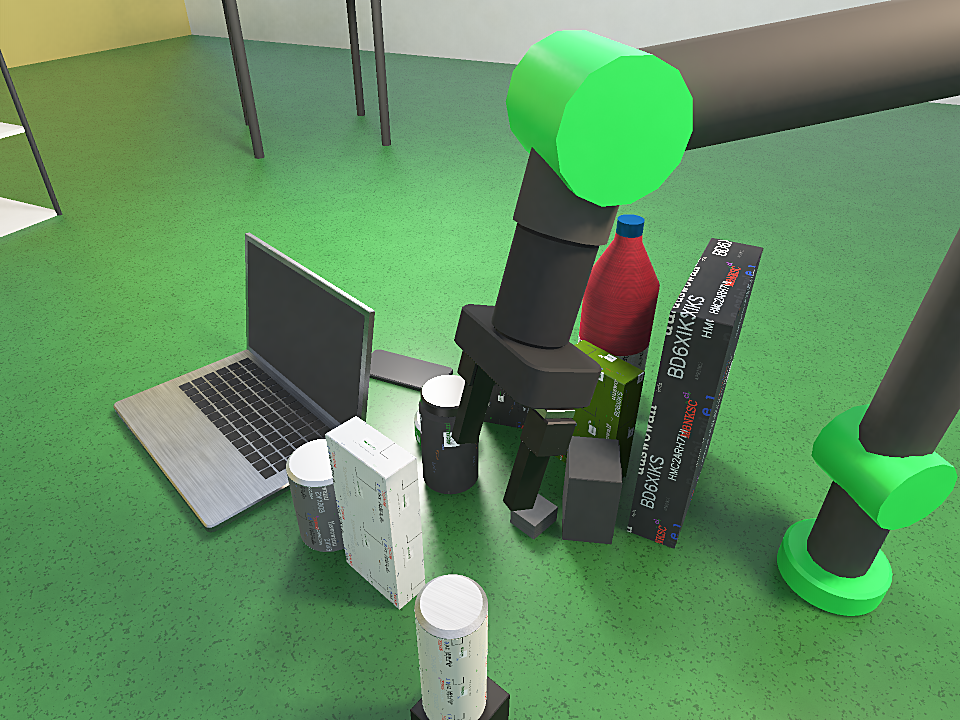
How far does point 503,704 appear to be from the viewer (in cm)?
54.4

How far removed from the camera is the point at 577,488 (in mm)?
699

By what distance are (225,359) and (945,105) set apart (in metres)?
2.78

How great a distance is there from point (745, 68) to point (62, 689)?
0.75 meters

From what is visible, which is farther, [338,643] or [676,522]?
[676,522]

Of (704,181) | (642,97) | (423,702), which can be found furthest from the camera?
(704,181)

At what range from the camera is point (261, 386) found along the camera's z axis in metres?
0.97

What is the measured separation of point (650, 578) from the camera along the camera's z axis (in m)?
0.71

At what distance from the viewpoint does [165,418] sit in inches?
35.64

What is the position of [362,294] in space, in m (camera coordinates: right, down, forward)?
(-0.221, -0.123, 1.227)

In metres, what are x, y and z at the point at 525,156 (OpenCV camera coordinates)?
(0.135, -0.603, 1.928)

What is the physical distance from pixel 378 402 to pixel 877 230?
1.24m

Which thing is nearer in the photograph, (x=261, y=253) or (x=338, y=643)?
(x=338, y=643)

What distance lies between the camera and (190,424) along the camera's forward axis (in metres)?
0.90

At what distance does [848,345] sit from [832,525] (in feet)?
1.80

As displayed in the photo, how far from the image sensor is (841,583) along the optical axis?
2.167 feet

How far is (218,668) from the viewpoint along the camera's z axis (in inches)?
24.38
